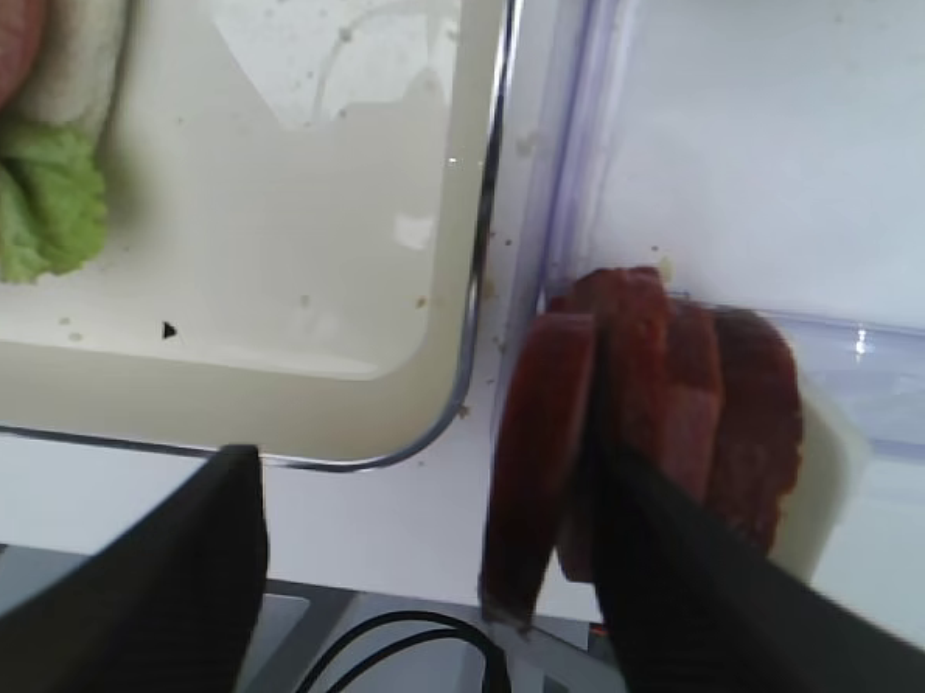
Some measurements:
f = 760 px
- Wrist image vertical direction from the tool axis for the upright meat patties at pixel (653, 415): up
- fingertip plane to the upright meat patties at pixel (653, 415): 10 millimetres
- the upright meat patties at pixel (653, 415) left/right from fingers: right by 37 millimetres
